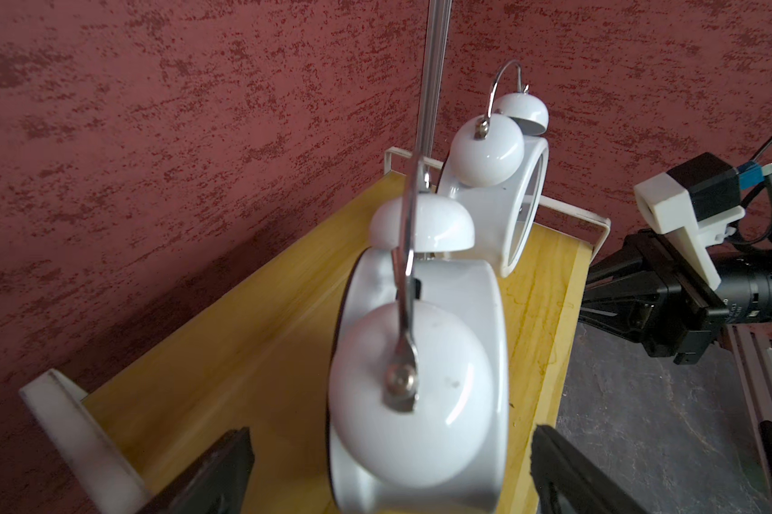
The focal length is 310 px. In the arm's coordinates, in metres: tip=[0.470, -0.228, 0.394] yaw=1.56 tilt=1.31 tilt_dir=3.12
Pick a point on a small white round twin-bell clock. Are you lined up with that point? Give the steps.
Small white round twin-bell clock: pixel (417, 378)
Going straight down, the gripper lands at: (385, 492)
Gap right in the image: about 0.005 m
Gap up in the image: about -0.001 m
Image right, in the arm's axes = (cos(yaw), sin(yaw)) = (cos(1.56), sin(1.56)) = (0.011, 1.000)
Image up, in the arm's axes = (-sin(yaw), cos(yaw)) = (-1.000, 0.011)
Move = gap right * image right + gap up * image up = 0.005 * (0.011, 1.000) + (-0.001) * (-1.000, 0.011) = (0.001, 0.005) m
Target = tip + move = (0.470, -0.228) + (0.001, 0.005) = (0.471, -0.223) m
Distance to move = sqrt(0.001^2 + 0.005^2) = 0.005 m
Lined up (within 0.02 m)? 0.005 < 0.02, so yes
